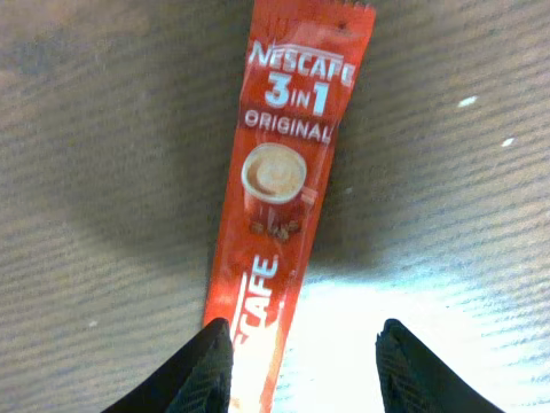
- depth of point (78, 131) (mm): 123
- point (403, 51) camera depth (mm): 108
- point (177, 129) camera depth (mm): 120
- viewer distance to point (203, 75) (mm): 116
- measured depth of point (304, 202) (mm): 107
